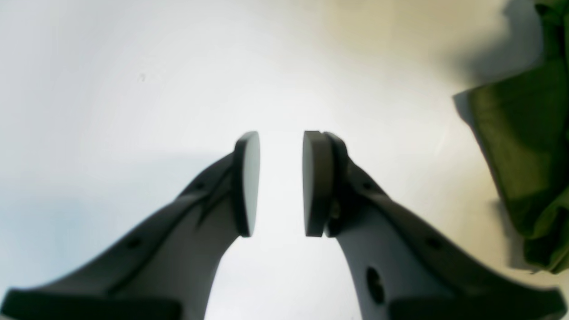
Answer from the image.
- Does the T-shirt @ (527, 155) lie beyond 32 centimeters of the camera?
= No
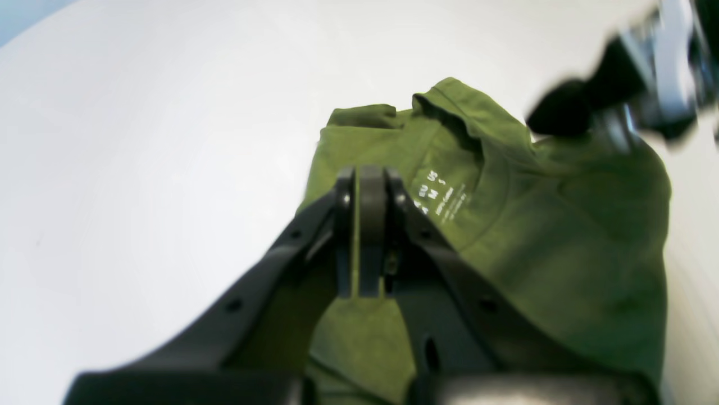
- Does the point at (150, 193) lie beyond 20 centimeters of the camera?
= Yes
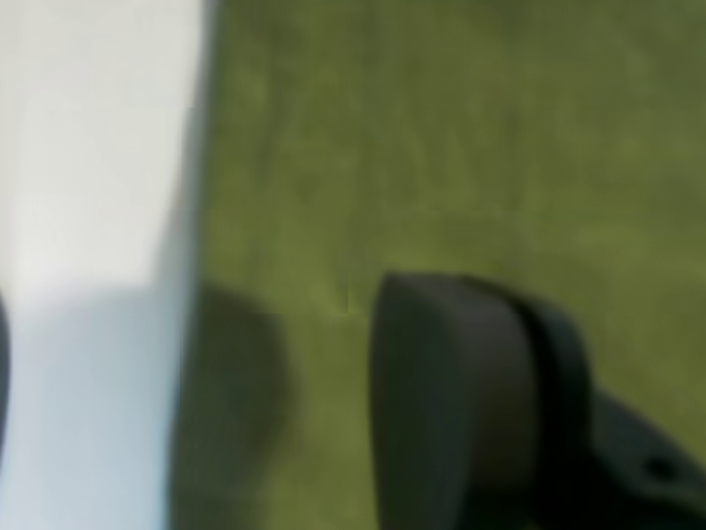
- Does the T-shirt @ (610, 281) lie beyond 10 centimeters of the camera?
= Yes
